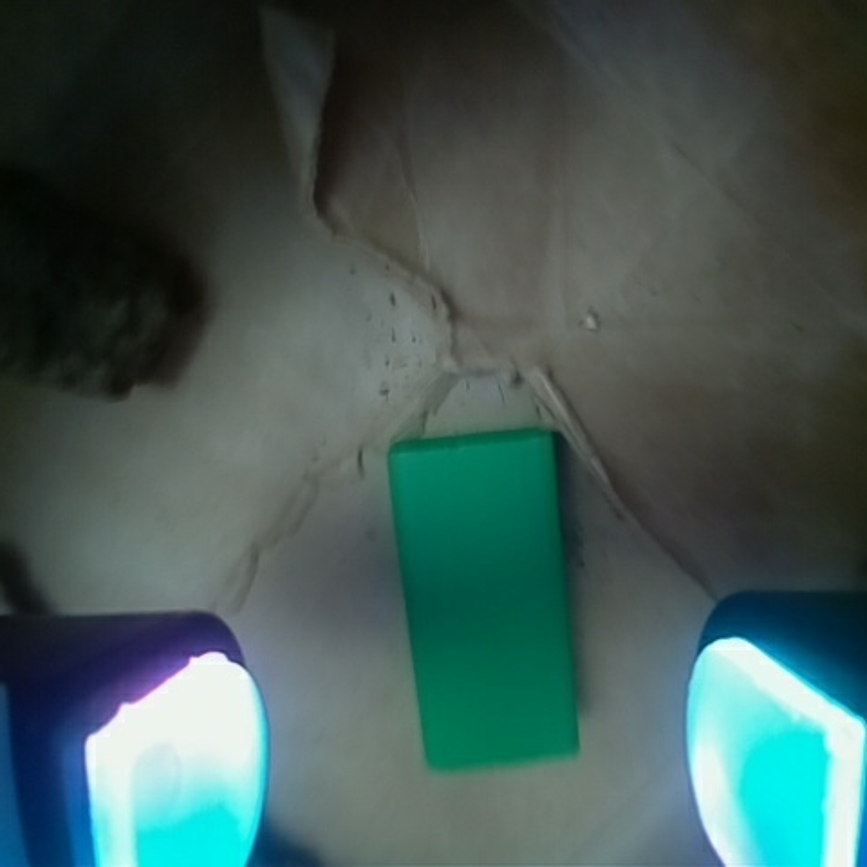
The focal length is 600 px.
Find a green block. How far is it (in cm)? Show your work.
Position in the image: (486, 602)
Endpoints: (471, 436), (497, 764)
Apparent size = √((497 − 471)² + (764 − 436)²) = 329 px
True size ≈ 6.0 cm
Depth = focal length × true size ÷ apparent size = 600 × 6.0 ÷ 329 = 10.9 cm
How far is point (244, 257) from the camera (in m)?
0.11
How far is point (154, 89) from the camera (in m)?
0.10
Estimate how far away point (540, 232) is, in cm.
11.0
